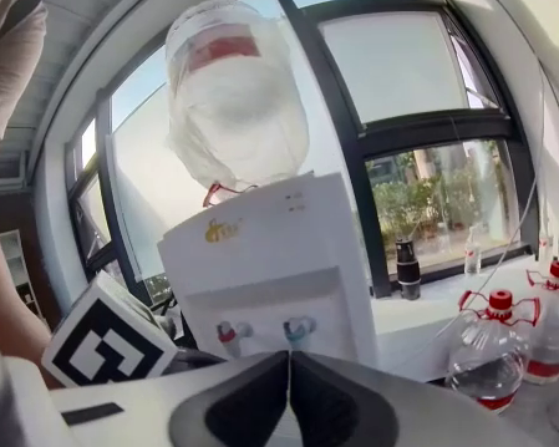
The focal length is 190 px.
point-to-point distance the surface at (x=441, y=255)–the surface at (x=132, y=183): 2002 millimeters.
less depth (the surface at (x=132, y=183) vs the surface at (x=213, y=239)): The surface at (x=213, y=239).
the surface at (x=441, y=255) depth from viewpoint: 750 millimeters.
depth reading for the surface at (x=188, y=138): 286 millimeters.
